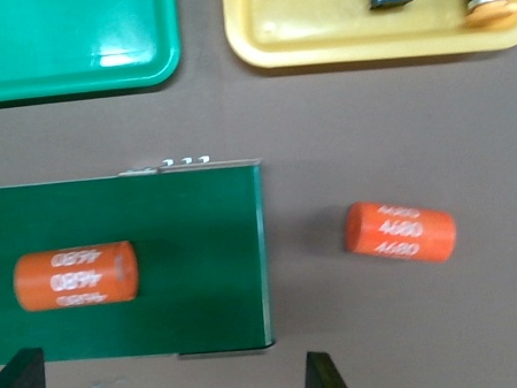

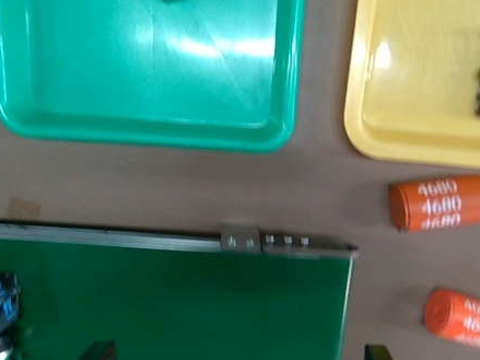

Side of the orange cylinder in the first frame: left.
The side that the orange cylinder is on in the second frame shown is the right.
